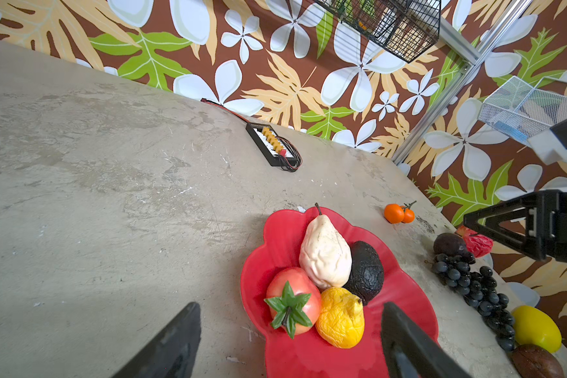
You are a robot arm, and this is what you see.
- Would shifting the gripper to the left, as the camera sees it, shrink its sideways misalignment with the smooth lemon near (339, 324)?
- no
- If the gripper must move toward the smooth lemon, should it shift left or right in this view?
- right
